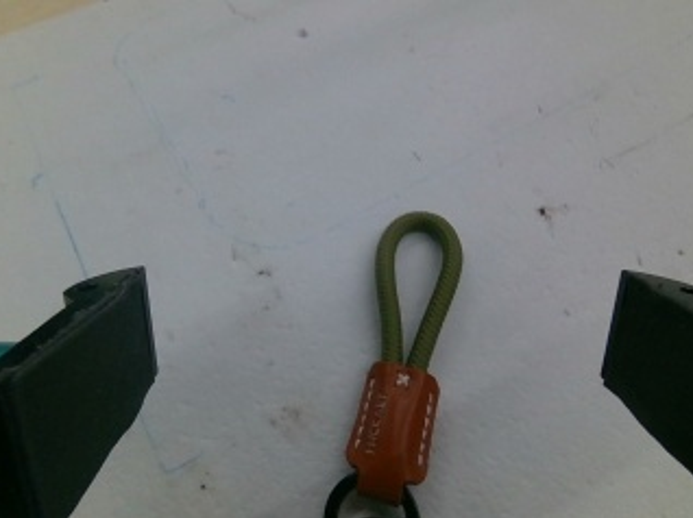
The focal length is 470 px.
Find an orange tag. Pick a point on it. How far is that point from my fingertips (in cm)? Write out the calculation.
Where the fingertips would meet: pixel (372, 292), depth ≈ 11.4 cm
Orange tag: pixel (393, 427), depth ≈ 14.2 cm
Ahead = object depth − fingertip depth = 14.2 − 11.4 = 2.8 cm
Right of the fingertips ≈ 0.9 cm
Down from the fingertips ≈ 4.3 cm
Straight-line distance = √(ahead² + right² + down²) = √(2.8² + 0.9² + 4.3²) = 5.2 cm
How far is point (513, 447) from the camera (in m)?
0.15
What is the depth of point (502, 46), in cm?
24.1
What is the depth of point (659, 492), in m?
0.14
